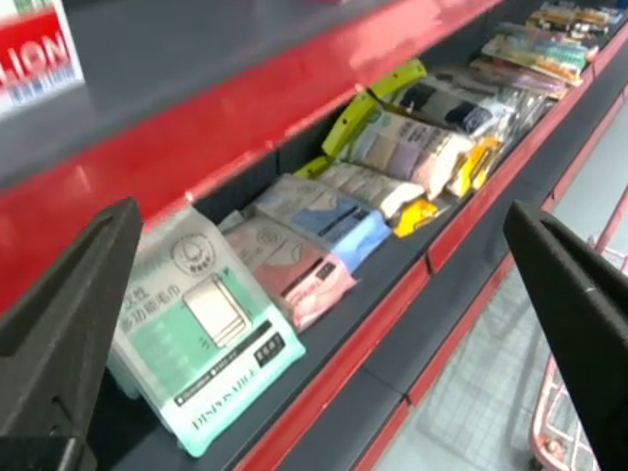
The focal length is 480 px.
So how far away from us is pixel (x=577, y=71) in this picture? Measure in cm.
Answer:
117.3 centimetres
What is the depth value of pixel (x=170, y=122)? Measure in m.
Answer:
0.205 metres
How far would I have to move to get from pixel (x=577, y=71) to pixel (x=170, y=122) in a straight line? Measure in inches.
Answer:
48.7 inches
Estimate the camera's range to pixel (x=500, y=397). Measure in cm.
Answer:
113.2 centimetres
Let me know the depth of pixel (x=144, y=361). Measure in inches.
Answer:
19.5 inches
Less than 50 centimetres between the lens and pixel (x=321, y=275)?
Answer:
No
